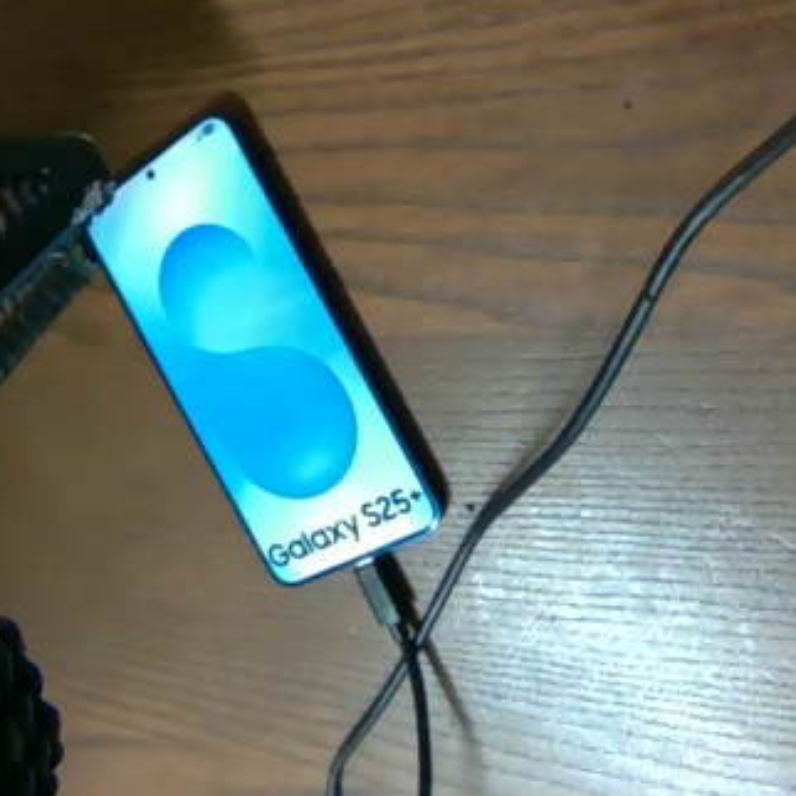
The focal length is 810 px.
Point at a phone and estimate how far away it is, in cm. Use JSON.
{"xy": [206, 243], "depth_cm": 27.4}
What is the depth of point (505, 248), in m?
0.247
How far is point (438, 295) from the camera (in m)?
0.258
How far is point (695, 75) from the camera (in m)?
0.217
